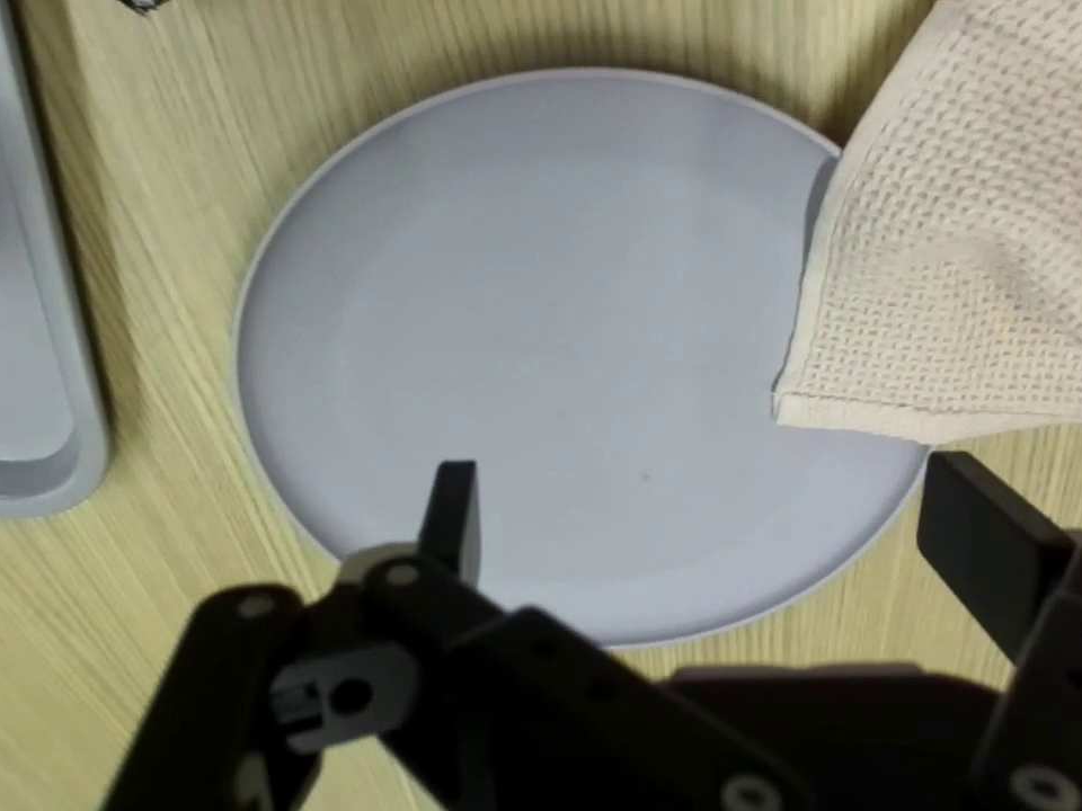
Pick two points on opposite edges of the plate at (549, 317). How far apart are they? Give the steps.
True span ≈ 21.7 cm
Edges: (256, 457), (796, 298)
Span in the image = √((796 − 256)² + (457 − 298)²) = 563 px
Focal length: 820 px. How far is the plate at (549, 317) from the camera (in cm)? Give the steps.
Depth = focal length × true span / span in the image = 820 × 21.7 / 563 = 31.6 cm
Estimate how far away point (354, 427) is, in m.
0.336
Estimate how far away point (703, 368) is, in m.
0.311
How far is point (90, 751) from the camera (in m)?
0.508
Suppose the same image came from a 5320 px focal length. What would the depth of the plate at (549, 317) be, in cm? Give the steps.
Depth = focal length × true span / span in the image = 5320 × 21.7 / 563 = 205.1 cm
